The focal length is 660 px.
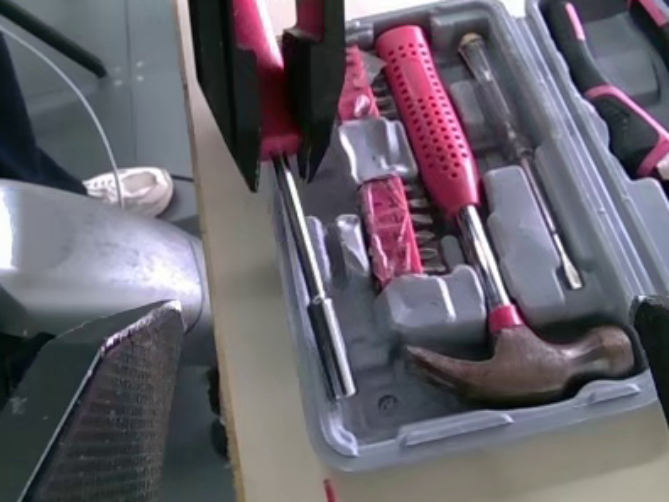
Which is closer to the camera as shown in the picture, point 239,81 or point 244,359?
point 239,81

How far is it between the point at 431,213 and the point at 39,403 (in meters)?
0.207

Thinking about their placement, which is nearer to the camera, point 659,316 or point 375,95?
point 659,316

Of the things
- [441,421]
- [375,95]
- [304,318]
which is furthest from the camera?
[375,95]

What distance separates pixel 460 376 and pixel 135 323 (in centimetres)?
14.7

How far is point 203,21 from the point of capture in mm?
218

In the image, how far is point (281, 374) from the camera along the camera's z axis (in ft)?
0.795

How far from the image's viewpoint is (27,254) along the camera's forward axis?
14.52 inches

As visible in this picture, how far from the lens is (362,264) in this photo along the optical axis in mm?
243

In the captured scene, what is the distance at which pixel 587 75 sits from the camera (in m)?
0.277

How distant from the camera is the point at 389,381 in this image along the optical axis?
22.6 centimetres

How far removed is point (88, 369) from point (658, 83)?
10.99 inches

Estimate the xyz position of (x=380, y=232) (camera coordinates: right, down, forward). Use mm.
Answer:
(18, -7, 248)

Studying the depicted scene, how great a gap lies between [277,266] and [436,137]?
82mm

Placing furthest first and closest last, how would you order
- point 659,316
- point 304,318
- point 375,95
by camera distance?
point 375,95
point 304,318
point 659,316

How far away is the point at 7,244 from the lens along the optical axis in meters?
0.364

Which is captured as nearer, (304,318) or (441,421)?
(441,421)

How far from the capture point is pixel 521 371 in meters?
0.213

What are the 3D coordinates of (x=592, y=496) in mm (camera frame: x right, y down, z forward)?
(82, 78, 203)

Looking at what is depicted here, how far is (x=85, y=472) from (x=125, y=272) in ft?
1.181

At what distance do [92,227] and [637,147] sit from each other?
1.003 feet

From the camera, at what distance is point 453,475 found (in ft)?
0.697

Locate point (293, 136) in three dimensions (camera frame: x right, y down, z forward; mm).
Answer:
(-15, -42, 245)
